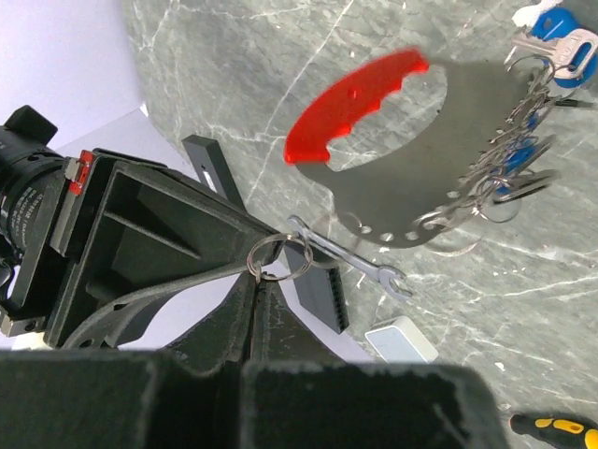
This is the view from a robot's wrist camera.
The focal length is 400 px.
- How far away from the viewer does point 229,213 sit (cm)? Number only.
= 17.2
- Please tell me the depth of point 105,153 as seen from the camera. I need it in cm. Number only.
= 18.2
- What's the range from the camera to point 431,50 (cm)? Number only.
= 30.2
